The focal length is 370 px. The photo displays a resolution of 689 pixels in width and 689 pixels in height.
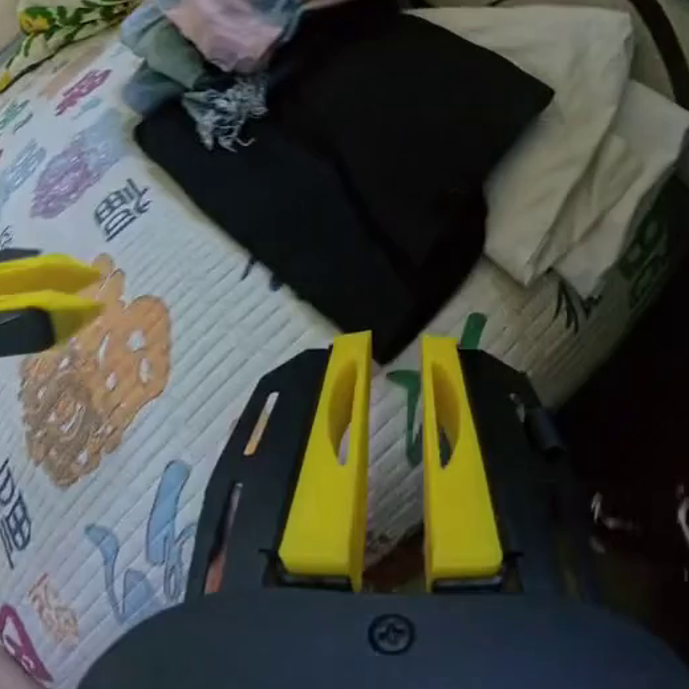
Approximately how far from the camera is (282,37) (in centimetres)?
47.7

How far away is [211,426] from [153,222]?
0.349 meters

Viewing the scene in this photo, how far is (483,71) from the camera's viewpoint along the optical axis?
368mm

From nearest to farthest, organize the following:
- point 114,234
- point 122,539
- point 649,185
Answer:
point 649,185, point 122,539, point 114,234

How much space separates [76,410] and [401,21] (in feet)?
2.485

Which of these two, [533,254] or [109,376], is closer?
[533,254]

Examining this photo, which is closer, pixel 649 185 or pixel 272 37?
pixel 649 185

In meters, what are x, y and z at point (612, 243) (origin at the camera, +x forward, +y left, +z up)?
(0.331, -0.291, 0.113)

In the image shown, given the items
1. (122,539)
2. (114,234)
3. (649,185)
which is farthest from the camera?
(114,234)

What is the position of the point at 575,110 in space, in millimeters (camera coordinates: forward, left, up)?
(318, -253, 267)

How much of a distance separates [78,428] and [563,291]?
0.691 metres

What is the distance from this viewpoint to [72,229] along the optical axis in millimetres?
593

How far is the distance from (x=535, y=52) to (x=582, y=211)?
220 millimetres

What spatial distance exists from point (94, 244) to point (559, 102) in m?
0.733

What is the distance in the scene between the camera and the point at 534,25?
1.080 ft

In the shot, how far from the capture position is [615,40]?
0.259 m

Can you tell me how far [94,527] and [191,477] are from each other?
0.182m

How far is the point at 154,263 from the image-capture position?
0.539m

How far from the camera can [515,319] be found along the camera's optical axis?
0.407 m

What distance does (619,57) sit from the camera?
0.265 m

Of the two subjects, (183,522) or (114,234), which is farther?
(114,234)

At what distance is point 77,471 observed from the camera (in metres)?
0.453

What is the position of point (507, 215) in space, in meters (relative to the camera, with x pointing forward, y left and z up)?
(0.370, -0.178, 0.143)
